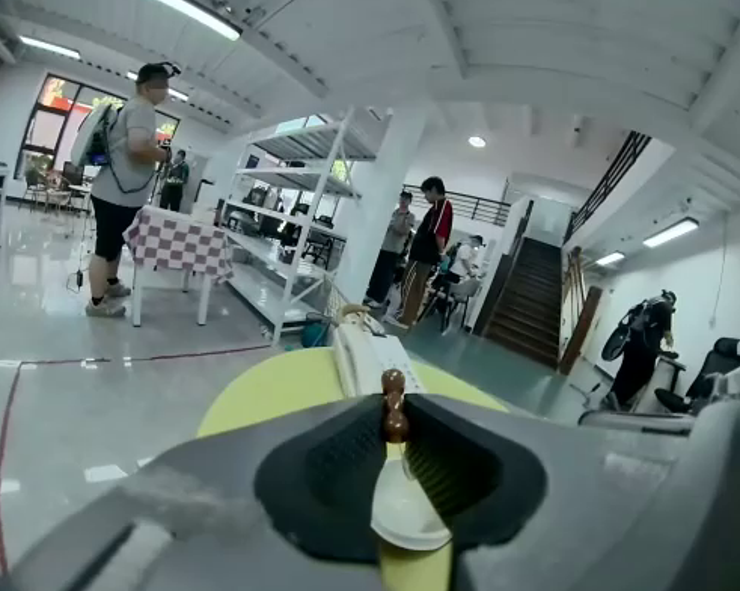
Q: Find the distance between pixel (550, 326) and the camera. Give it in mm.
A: 3063 millimeters
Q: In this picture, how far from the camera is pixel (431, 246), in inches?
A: 93.9 inches
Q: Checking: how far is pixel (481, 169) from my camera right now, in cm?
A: 533.4 centimeters
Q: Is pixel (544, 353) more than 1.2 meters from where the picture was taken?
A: Yes
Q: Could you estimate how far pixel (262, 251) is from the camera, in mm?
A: 2091 millimeters
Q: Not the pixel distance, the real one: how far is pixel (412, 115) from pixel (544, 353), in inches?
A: 135.7 inches
